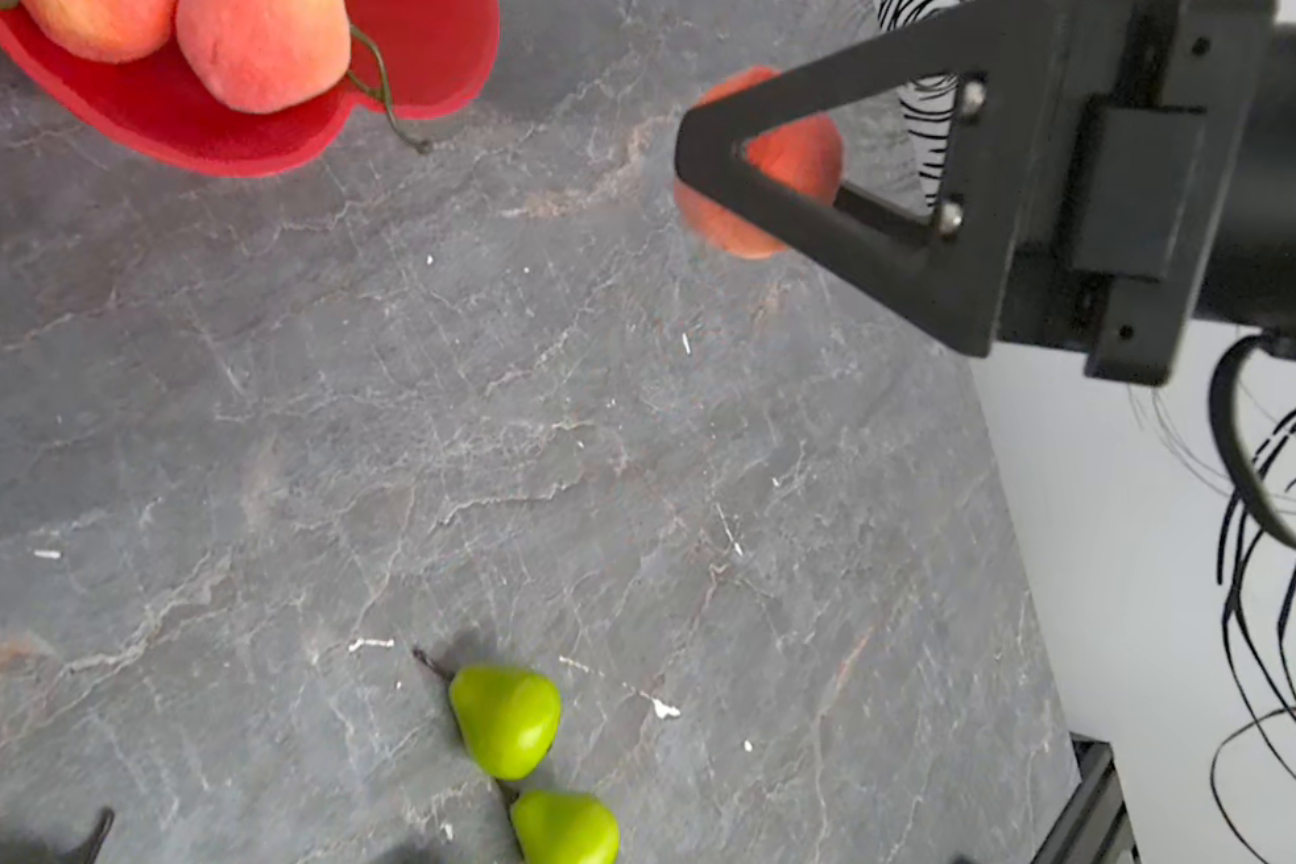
Interpolating halfway from the pear at (x=505, y=705) toward the pink-orange peach at (x=260, y=12), is the new point to the left or right of where you started? Answer in JSON. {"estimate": "left"}
A guess about which side of the pear at (x=505, y=705) the pink-orange peach at (x=260, y=12) is on turned out incorrect. Which side was guessed, left or right? Answer in JSON. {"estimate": "right"}
